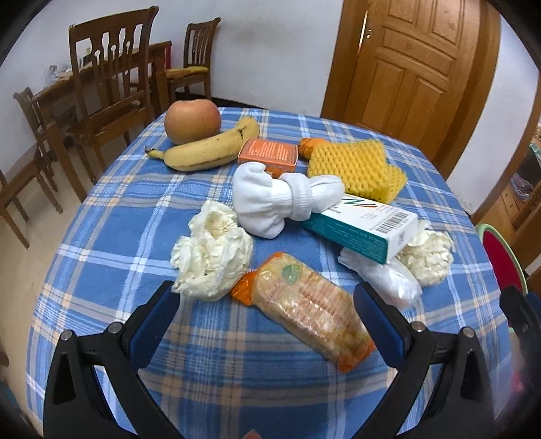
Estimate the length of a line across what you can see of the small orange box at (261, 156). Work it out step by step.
True size ≈ 4.9 cm
Edge pixels: (239, 153), (296, 163)
Apparent size = √((296 − 239)² + (163 − 153)²) = 58 px
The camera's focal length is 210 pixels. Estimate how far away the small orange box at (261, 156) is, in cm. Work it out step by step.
Depth = focal length × true size ÷ apparent size = 210 × 4.9 ÷ 58 = 17.7 cm
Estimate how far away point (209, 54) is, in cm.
118.2
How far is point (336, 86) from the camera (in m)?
1.053
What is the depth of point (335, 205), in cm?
15.7
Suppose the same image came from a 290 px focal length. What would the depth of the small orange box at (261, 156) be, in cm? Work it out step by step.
Depth = focal length × true size ÷ apparent size = 290 × 4.9 ÷ 58 = 24.5 cm
